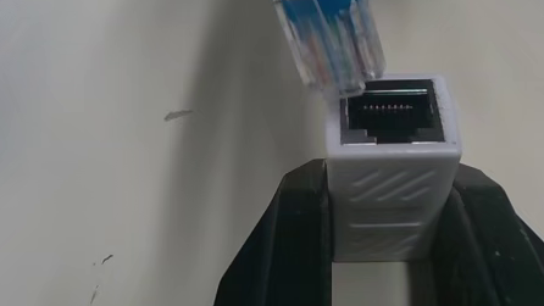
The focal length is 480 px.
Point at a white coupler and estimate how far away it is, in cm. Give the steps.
Position in the image: (390, 154)
Edges: (327, 169), (456, 169)
Size in the image = 456 − 327 = 129 px
Physical size ≈ 2.0 cm
Distance from the camera = focal length × physical size / size in the image = 480 × 2.0 / 129 = 7.4 cm
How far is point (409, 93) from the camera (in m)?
0.08
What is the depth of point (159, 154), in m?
0.11
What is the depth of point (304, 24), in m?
0.07
